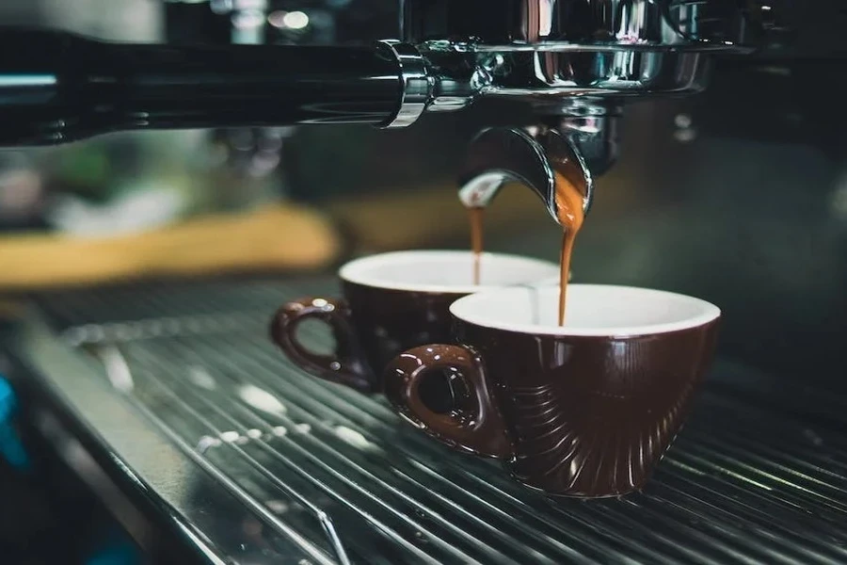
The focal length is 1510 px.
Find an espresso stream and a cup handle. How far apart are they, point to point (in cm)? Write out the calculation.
Espresso stream: at (570, 231), depth ≈ 37.7 cm
Cup handle: at (457, 421), depth ≈ 37.3 cm
Difference in the image plane ≈ 5.5 cm
Depth difference = 37.7 - 37.3 = 0.4 cm
Total distance = √(difference in the image plane² + depth difference²) = √(5.5² + 0.4²) = 5.5 cm
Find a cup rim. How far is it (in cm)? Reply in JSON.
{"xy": [567, 330], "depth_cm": 35.5}
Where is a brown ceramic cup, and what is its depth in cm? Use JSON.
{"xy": [563, 383], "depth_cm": 35.7}
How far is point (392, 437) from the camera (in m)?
0.416
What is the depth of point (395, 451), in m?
0.405
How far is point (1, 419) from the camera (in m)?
0.472
